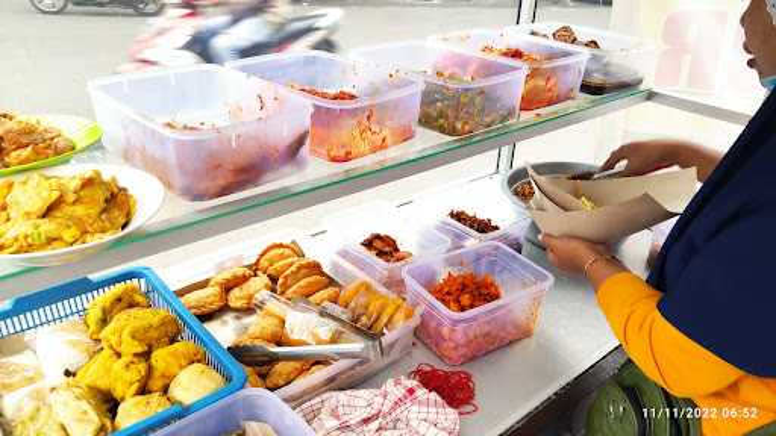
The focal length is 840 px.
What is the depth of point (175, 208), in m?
0.976
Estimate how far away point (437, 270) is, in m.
1.397
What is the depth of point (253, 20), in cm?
143.5
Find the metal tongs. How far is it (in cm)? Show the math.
Location: (311, 351)
Edges: (229, 347), (379, 338)
Apparent size = √((379 - 229)² + (347 - 338)²) = 150 px
Real size ≈ 21.2 cm
Distance = focal length · real size / apparent size = 840 · 21.2 / 150 = 118.7 cm
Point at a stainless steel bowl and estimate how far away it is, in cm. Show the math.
Location: (541, 171)
Edges: (516, 206), (578, 162)
Apparent size = √((578 - 516)² + (206 - 162)²) = 76 px
Real size ≈ 15.1 cm
Distance = focal length · real size / apparent size = 840 · 15.1 / 76 = 166.9 cm
